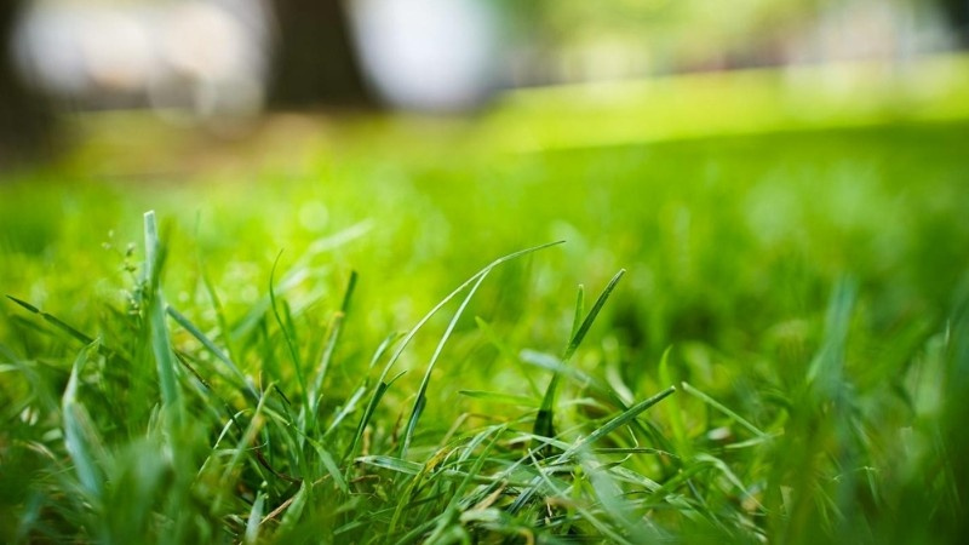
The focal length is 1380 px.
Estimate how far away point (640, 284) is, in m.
0.433
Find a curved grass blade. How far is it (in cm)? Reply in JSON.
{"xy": [423, 322], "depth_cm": 37.9}
